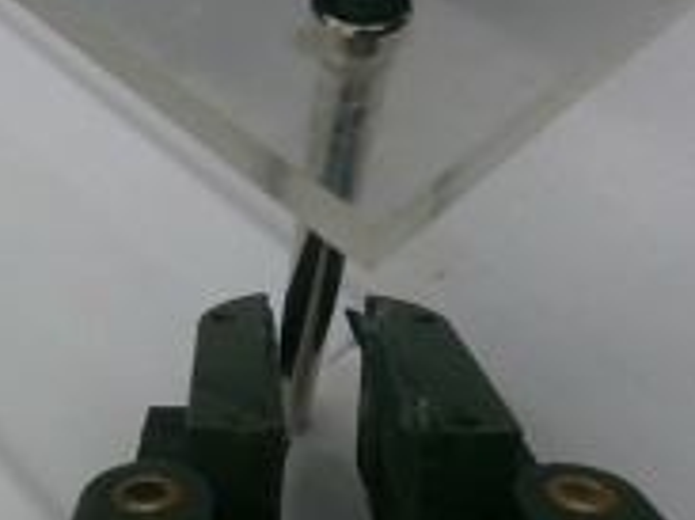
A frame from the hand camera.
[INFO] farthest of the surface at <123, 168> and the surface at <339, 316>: the surface at <123, 168>
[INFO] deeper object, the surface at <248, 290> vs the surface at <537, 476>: the surface at <248, 290>
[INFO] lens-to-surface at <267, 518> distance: 7 centimeters
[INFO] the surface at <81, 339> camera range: 13 centimeters
